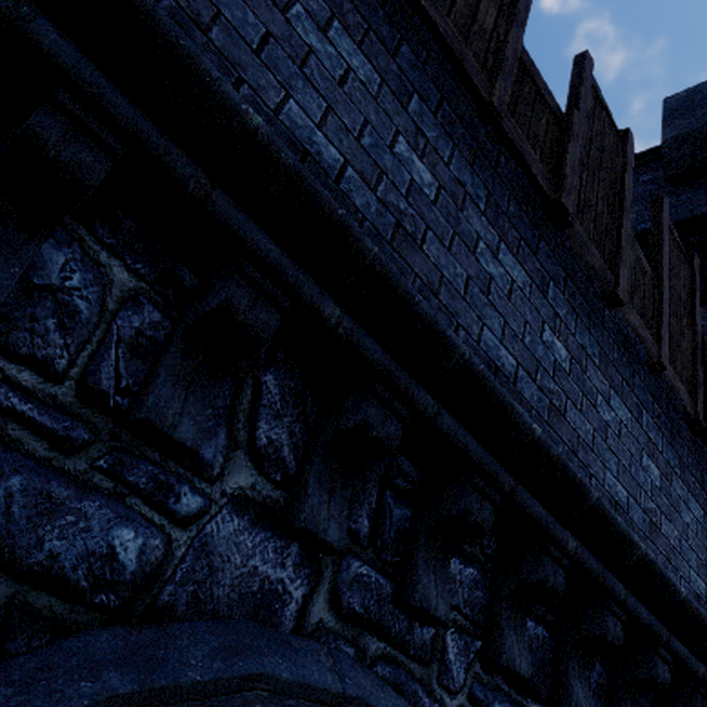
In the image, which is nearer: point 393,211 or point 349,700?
point 349,700

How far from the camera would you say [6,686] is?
180cm

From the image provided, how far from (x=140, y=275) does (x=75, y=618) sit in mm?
1450

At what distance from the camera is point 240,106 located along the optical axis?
245 centimetres

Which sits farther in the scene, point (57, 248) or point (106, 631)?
point (57, 248)

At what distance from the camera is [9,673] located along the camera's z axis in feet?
6.02

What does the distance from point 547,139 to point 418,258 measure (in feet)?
6.29

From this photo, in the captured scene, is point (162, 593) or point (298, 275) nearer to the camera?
point (162, 593)

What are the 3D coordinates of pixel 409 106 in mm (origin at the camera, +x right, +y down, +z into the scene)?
(329, -1539, 3658)

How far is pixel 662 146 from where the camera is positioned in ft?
33.1

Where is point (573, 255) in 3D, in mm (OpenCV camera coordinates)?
(1821, -842, 5239)

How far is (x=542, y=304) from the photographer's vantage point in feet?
15.1

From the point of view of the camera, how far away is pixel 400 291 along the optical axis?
314 cm

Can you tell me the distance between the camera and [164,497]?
2.49 metres

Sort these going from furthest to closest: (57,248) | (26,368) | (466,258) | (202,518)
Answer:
(466,258) → (202,518) → (57,248) → (26,368)

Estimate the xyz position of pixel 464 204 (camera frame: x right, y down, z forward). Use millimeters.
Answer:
(704, -989, 3960)

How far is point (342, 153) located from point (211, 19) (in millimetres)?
912

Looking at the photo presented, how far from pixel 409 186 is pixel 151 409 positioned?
2.07 meters

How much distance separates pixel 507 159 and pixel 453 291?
156 centimetres

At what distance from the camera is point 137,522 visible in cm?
237

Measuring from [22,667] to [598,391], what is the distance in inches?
179

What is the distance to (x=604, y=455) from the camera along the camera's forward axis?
16.2 ft

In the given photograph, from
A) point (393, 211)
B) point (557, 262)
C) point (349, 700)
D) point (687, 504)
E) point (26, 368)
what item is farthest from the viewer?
point (687, 504)
